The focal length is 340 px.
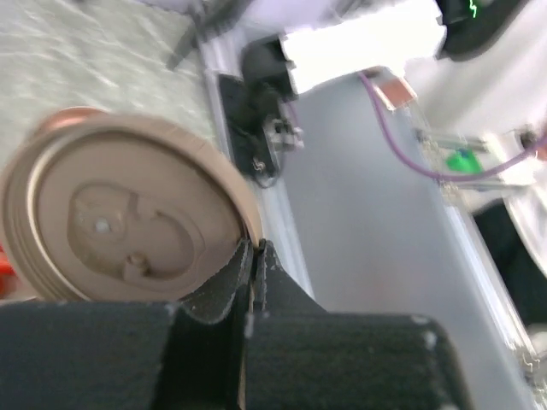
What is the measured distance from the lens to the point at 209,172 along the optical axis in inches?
5.14

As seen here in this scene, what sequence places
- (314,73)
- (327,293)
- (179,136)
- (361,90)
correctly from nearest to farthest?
1. (179,136)
2. (314,73)
3. (327,293)
4. (361,90)

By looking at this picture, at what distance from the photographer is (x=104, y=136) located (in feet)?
0.433

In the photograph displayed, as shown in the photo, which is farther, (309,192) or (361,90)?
(361,90)

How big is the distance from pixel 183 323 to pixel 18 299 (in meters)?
0.365

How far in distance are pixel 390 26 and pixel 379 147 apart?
334mm

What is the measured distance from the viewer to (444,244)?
0.683 m

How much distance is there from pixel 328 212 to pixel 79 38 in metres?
0.462

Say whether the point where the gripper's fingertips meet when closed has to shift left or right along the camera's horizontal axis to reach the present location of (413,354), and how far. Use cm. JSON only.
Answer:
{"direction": "right", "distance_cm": 1.9}

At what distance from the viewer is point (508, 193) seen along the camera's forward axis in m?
0.915

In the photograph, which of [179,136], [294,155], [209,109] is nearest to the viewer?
[179,136]

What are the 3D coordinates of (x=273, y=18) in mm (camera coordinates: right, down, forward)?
(2, -409, 719)

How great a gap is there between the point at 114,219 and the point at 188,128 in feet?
1.242

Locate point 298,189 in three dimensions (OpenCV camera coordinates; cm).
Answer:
(4.4, -3.0, 55.8)

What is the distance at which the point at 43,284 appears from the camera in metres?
0.162

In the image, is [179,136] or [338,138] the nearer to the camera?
[179,136]

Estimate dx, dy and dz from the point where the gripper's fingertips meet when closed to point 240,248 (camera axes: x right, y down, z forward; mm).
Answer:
(-6, -2, -20)

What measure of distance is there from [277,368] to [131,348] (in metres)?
0.014

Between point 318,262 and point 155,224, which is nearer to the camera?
point 155,224

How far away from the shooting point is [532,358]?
0.655 meters

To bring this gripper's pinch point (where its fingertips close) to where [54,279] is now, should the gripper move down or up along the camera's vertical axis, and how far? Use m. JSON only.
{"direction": "down", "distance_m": 0.018}

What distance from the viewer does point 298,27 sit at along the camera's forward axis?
75.3cm

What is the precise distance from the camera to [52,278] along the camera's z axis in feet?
0.539

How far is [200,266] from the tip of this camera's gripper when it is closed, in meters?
0.031

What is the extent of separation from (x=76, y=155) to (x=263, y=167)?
400mm

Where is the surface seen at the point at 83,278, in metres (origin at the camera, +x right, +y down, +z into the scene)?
(-0.094, 0.036, 0.166)

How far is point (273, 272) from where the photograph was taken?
4.09 inches
